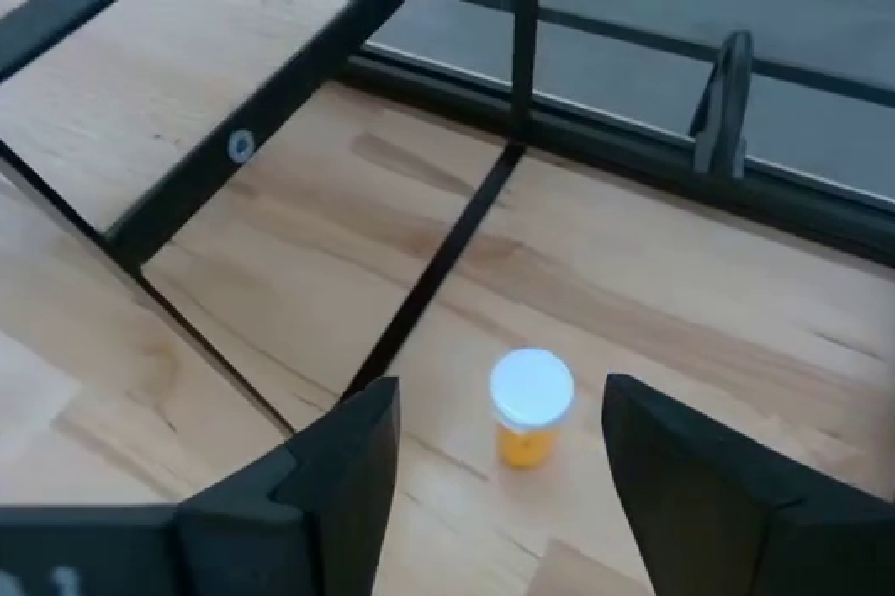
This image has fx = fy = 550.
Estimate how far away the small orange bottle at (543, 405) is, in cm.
17.2
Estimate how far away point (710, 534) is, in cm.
7.0
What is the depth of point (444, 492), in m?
0.217
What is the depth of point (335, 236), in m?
0.289
